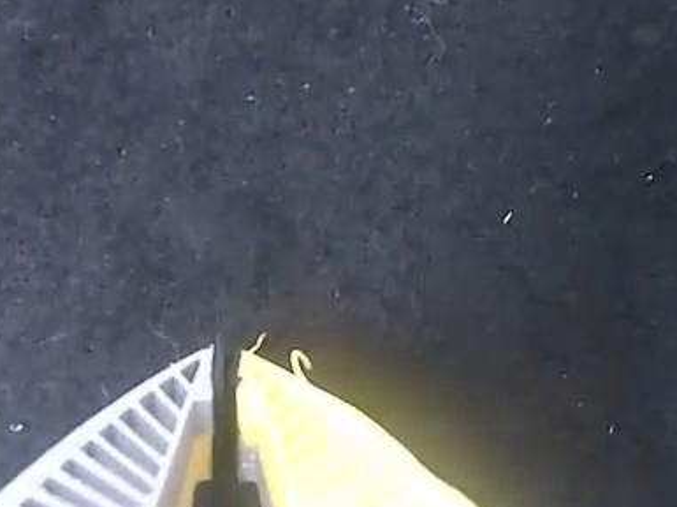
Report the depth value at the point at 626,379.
around 14.3 cm
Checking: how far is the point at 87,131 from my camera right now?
around 13.3 cm
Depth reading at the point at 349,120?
around 13.9 cm
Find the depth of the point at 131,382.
around 13.2 cm
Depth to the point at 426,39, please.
around 14.2 cm
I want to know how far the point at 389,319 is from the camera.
around 13.8 cm
